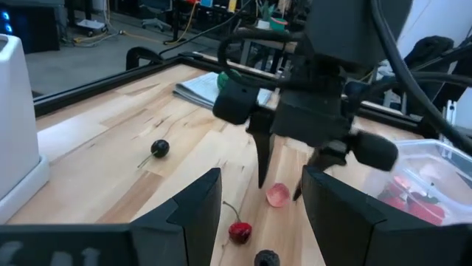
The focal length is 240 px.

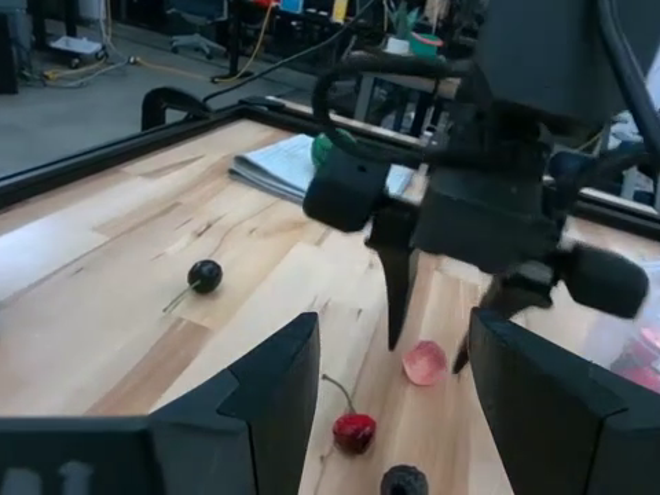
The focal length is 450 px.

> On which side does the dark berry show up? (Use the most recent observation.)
left
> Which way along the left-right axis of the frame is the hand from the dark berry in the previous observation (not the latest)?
right
